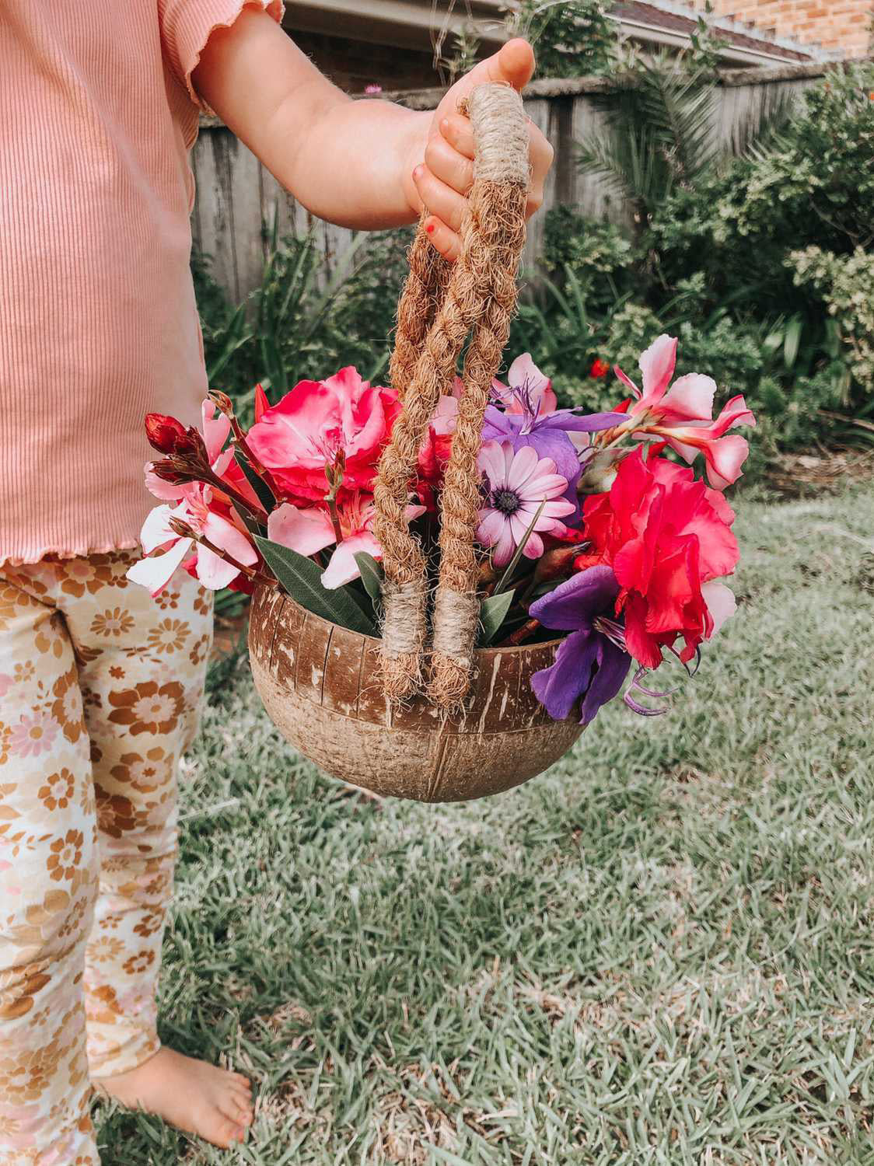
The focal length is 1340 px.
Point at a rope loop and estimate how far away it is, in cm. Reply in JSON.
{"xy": [420, 391], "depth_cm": 50.1}
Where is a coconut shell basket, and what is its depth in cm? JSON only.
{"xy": [429, 638], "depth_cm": 51.9}
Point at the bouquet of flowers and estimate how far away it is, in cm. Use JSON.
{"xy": [540, 513], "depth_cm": 52.4}
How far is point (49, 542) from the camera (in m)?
0.631
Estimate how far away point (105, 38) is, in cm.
62.2
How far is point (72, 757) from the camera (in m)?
0.676
